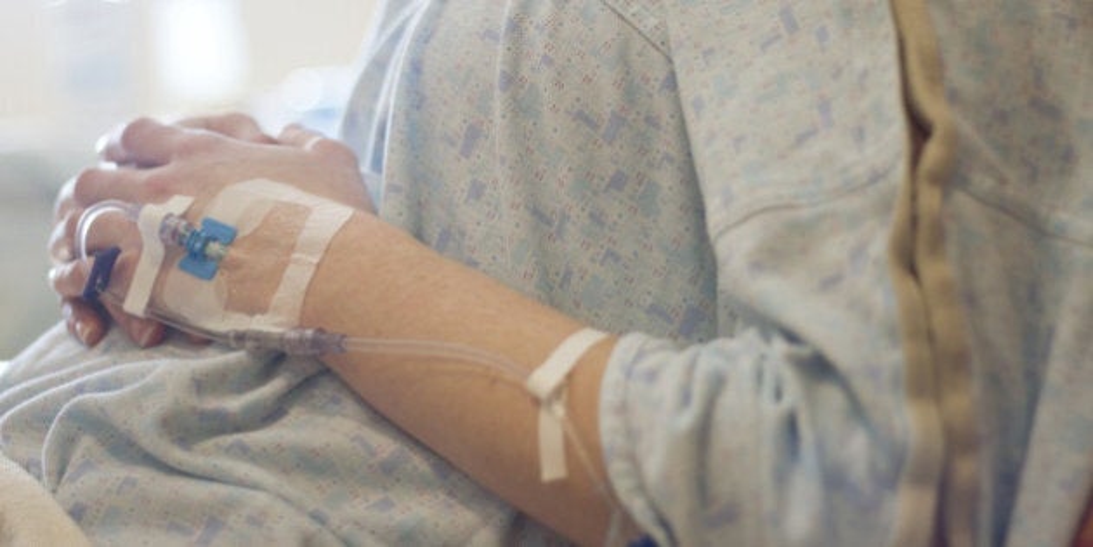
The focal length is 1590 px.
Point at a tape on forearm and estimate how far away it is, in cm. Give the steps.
Pixel: (556, 400)
Opposite edges: (542, 480), (569, 336)
Apparent size = √((569 - 542)² + (480 - 336)²) = 147 px
Actual size ≈ 6.8 cm
Distance = focal length · actual size / apparent size = 1590 · 6.8 / 147 = 73.6 cm
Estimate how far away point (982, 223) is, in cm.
72.5
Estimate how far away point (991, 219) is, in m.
0.73
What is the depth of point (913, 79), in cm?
74.1
